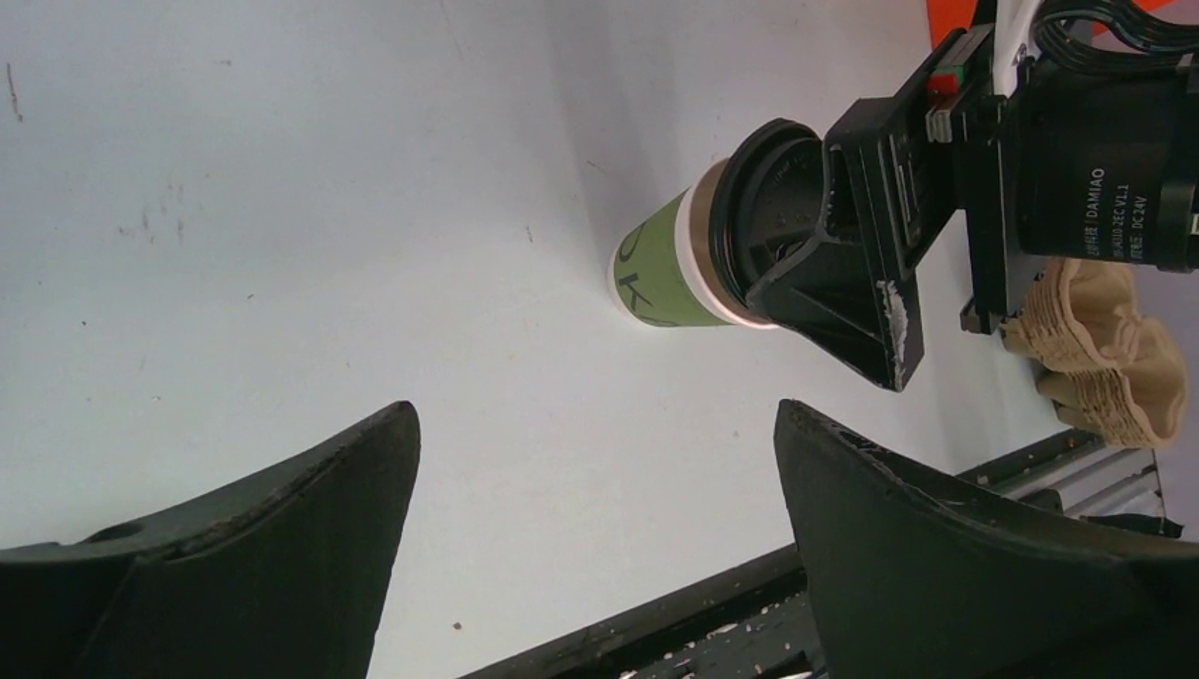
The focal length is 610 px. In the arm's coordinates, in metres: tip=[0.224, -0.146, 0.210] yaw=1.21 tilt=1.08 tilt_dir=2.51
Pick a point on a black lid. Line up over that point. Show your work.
Black lid: at (768, 198)
Where the gripper would land: (431, 418)
Offset right in the image ≈ 0.111 m
Offset up in the image ≈ 0.094 m
Image right, in the arm's axes = (cos(yaw), sin(yaw)) = (cos(1.21), sin(1.21)) = (0.353, 0.936)
Image up, in the arm's axes = (-sin(yaw), cos(yaw)) = (-0.936, 0.353)
Move = offset right · image right + offset up · image up = 0.111 · (0.353, 0.936) + 0.094 · (-0.936, 0.353) = (-0.049, 0.137) m
Goal = tip + move = (0.224, -0.146) + (-0.049, 0.137) = (0.175, -0.009) m
Distance to move = √((-0.049)² + 0.137²) = 0.145 m
Already lined up (within 0.02 m)? 0.145 ≥ 0.02, so no
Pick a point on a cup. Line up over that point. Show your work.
Cup: at (663, 279)
Where the gripper would land: (431, 418)
Offset right in the image ≈ 0.100 m
Offset up in the image ≈ 0.072 m
Image right, in the arm's axes = (cos(yaw), sin(yaw)) = (cos(1.21), sin(1.21)) = (0.353, 0.936)
Image up, in the arm's axes = (-sin(yaw), cos(yaw)) = (-0.936, 0.353)
Move = offset right · image right + offset up · image up = 0.100 · (0.353, 0.936) + 0.072 · (-0.936, 0.353) = (-0.032, 0.119) m
Goal = tip + move = (0.224, -0.146) + (-0.032, 0.119) = (0.192, -0.027) m
Distance to move = √((-0.032)² + 0.119²) = 0.123 m
Already lined up (within 0.02 m)? 0.123 ≥ 0.02, so no
